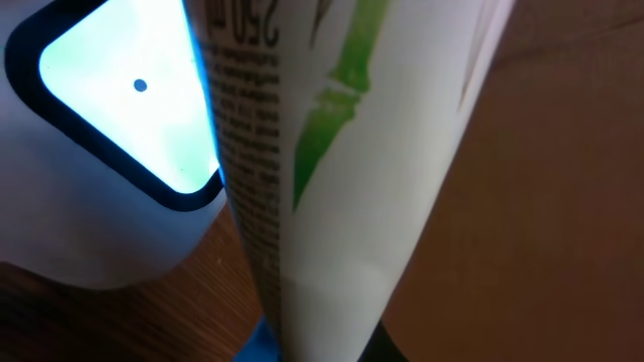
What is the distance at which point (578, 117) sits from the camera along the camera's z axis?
17.8cm

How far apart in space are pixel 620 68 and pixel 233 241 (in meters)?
0.23

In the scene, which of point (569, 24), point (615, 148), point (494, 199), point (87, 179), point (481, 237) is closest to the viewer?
point (87, 179)

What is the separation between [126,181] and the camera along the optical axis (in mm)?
101

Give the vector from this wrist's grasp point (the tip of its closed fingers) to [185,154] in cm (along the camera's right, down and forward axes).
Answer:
(-4.7, -4.4, 2.0)

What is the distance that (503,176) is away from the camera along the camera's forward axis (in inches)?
8.63

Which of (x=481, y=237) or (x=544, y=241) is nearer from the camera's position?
(x=544, y=241)

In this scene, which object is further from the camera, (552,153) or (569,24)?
(552,153)

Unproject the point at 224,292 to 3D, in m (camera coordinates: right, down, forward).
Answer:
(-0.059, 0.070, 0.203)

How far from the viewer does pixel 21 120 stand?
0.08m

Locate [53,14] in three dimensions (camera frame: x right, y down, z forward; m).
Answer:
(-0.070, -0.043, 0.085)

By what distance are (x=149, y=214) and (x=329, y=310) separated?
0.08m

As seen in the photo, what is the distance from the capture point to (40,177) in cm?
8.9

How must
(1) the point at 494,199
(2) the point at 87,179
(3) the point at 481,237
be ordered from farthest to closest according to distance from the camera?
(3) the point at 481,237 > (1) the point at 494,199 > (2) the point at 87,179

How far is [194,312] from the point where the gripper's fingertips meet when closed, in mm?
118

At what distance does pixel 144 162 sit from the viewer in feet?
0.34

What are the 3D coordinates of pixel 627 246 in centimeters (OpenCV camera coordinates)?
(20.5, 4.5, 21.5)

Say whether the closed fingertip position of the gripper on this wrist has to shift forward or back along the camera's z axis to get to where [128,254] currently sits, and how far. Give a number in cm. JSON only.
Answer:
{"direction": "forward", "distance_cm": 1.9}

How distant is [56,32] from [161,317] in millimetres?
136

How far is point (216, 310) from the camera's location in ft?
0.64

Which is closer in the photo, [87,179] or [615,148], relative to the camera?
[87,179]

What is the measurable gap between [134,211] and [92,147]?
24mm

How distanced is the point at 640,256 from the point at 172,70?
0.30 metres

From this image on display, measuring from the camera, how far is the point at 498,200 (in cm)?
23.2

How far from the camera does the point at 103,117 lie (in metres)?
0.10

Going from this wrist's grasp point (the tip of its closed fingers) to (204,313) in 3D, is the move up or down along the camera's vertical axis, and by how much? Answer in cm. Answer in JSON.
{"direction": "down", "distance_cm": 4.2}

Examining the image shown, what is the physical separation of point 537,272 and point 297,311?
268 mm
